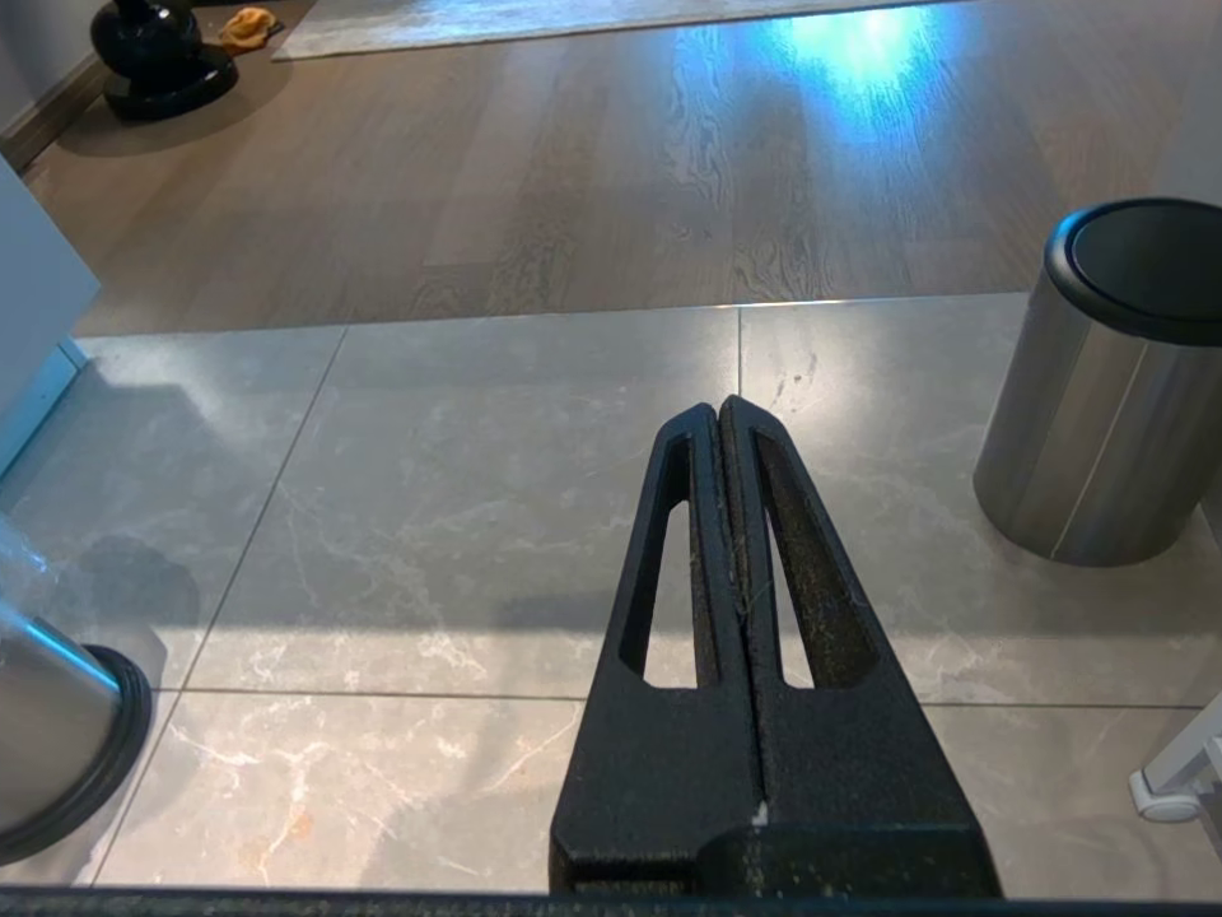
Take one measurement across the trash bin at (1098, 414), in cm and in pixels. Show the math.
Real span ≈ 35.1 cm
Endpoints: (1025, 546), (1215, 207)
Apparent span = √((1215 − 1025)² + (546 − 207)²) = 389 px
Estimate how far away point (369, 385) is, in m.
1.112
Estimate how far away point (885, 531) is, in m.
0.874
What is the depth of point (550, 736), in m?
0.768
